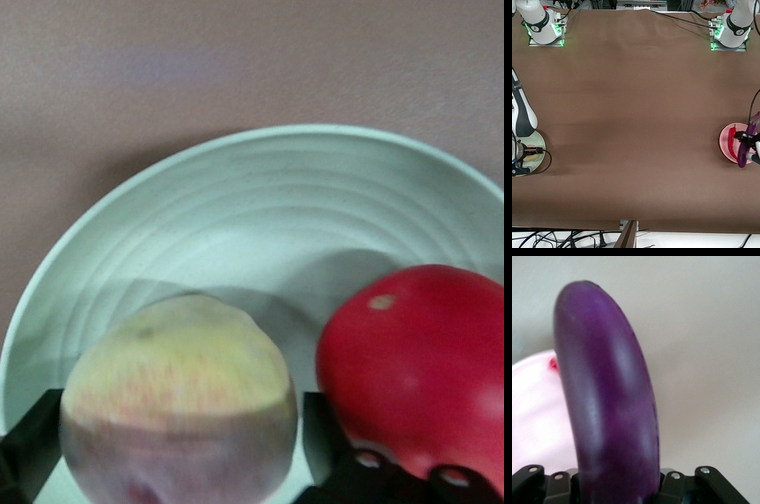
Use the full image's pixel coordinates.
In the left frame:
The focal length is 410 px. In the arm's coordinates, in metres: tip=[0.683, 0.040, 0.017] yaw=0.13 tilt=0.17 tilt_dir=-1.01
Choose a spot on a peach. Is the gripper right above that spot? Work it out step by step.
Peach: pixel (180, 404)
Where the gripper would land: (188, 373)
Error right in the image: about -0.003 m
Error up in the image: about 0.030 m (measured in the arm's xy plane; from this camera angle, the point appears below the landing spot)
Image right, in the arm's axes = (cos(yaw), sin(yaw)) = (cos(0.13), sin(0.13)) = (0.992, 0.130)
Image up, in the arm's axes = (-sin(yaw), cos(yaw)) = (-0.130, 0.992)
Move = error right * image right + error up * image up = -0.003 * (0.992, 0.130) + 0.030 * (-0.130, 0.992) = (-0.007, 0.029) m
New position = tip + move = (0.683, 0.040) + (-0.007, 0.029) = (0.676, 0.069) m
Distance to move = sqrt((-0.007)^2 + 0.029^2) = 0.030 m
Lined up (within 0.02 m)? 0.030 >= 0.02, so no
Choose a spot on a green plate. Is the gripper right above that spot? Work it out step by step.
Green plate: pixel (224, 210)
Where the gripper would land: (188, 373)
Error right in the image: about 0.016 m
Error up in the image: about 0.075 m
Image right, in the arm's axes = (cos(yaw), sin(yaw)) = (cos(0.13), sin(0.13)) = (0.992, 0.130)
Image up, in the arm's axes = (-sin(yaw), cos(yaw)) = (-0.130, 0.992)
Move = error right * image right + error up * image up = 0.016 * (0.992, 0.130) + 0.075 * (-0.130, 0.992) = (0.006, 0.076) m
New position = tip + move = (0.683, 0.040) + (0.006, 0.076) = (0.689, 0.116) m
Distance to move = sqrt(0.006^2 + 0.076^2) = 0.076 m
Lined up (within 0.02 m)? 0.076 >= 0.02, so no
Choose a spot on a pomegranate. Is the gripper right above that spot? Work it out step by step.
Pomegranate: pixel (439, 362)
Where the gripper would land: (188, 373)
Error right in the image: about 0.068 m
Error up in the image: about 0.043 m
Image right, in the arm's axes = (cos(yaw), sin(yaw)) = (cos(0.13), sin(0.13)) = (0.992, 0.130)
Image up, in the arm's axes = (-sin(yaw), cos(yaw)) = (-0.130, 0.992)
Move = error right * image right + error up * image up = 0.068 * (0.992, 0.130) + 0.043 * (-0.130, 0.992) = (0.062, 0.051) m
New position = tip + move = (0.683, 0.040) + (0.062, 0.051) = (0.745, 0.091) m
Distance to move = sqrt(0.062^2 + 0.051^2) = 0.080 m
Lined up (within 0.02 m)? 0.080 >= 0.02, so no
